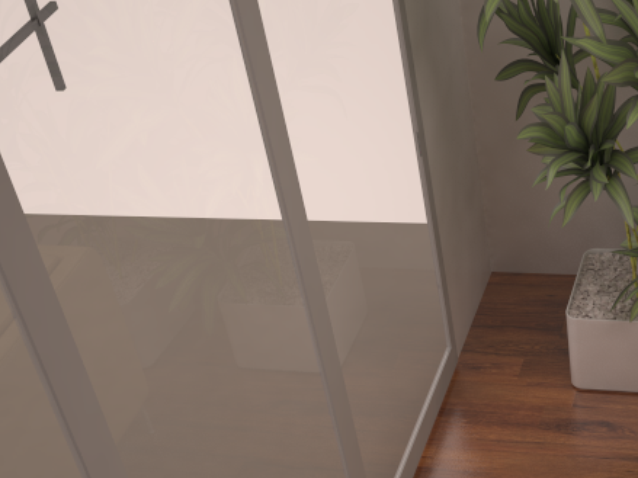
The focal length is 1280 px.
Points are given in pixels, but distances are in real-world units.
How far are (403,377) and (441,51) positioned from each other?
1.10 metres

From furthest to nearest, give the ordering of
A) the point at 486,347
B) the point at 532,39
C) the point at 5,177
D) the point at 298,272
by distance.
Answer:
the point at 486,347
the point at 532,39
the point at 298,272
the point at 5,177

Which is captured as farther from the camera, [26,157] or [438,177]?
[438,177]

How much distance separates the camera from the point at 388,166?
3866 millimetres

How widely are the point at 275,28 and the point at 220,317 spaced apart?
707 mm

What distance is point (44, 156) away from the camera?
7.22 feet

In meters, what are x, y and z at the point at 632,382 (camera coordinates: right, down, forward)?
(1.07, 0.48, 4.31)

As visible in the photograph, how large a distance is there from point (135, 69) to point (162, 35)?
126 millimetres

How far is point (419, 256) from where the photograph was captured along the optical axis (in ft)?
13.7

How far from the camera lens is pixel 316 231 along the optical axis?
3332 mm

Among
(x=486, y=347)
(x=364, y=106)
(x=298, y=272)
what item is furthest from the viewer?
(x=486, y=347)

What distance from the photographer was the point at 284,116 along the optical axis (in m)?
3.11

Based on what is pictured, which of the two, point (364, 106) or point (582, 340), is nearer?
point (364, 106)

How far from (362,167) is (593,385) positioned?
1294mm

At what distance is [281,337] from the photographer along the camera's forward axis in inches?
123

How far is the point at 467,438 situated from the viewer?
14.1ft

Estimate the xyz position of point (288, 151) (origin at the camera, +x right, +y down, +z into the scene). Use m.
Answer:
(-0.07, -0.20, 3.14)

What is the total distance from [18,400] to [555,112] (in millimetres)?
2109

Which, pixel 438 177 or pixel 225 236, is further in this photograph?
pixel 438 177

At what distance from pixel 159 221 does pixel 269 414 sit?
0.70m

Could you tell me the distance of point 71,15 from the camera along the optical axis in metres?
2.28

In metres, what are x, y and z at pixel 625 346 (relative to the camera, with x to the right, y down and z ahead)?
(1.02, 0.35, 4.23)

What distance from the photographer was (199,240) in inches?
107
